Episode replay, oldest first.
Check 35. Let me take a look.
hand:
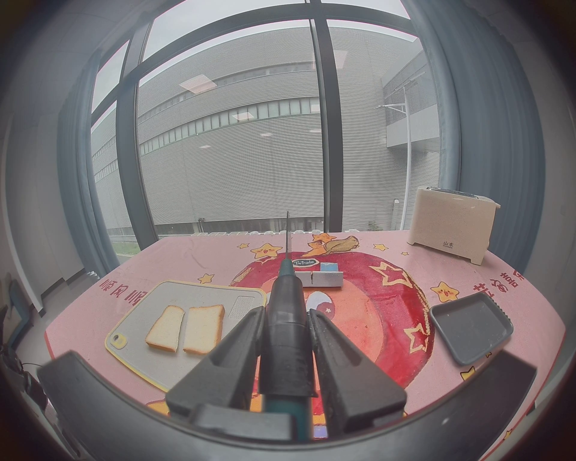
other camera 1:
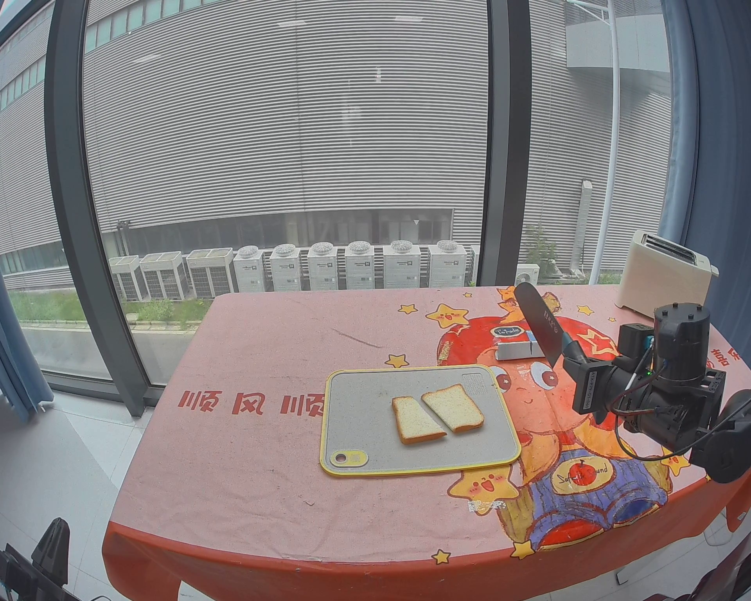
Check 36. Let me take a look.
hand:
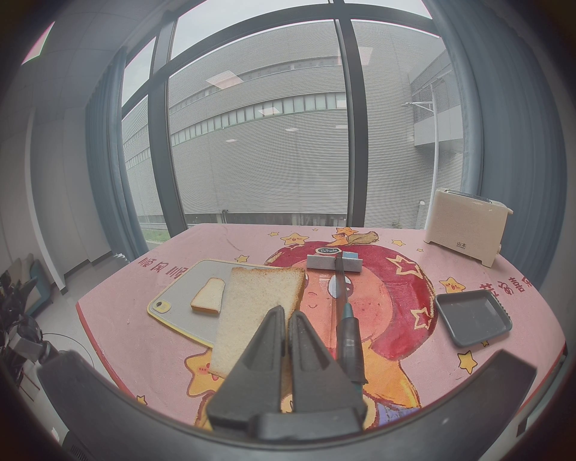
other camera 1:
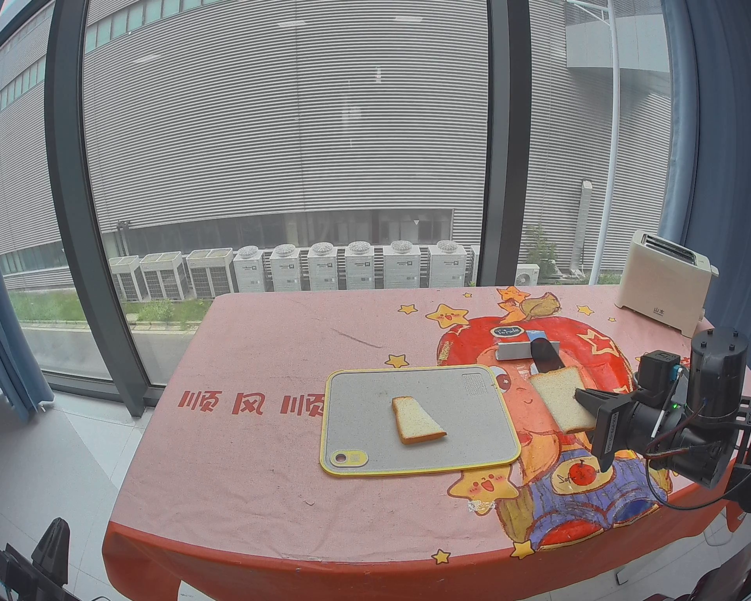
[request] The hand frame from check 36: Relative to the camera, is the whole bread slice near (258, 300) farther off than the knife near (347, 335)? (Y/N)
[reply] N.
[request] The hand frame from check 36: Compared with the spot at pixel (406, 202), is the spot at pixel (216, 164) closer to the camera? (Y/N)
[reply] N.
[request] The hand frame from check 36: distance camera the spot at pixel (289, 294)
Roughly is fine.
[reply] The camera is 4 in from the spot at pixel (289, 294).
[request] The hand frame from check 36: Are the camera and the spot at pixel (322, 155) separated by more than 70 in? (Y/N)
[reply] N.
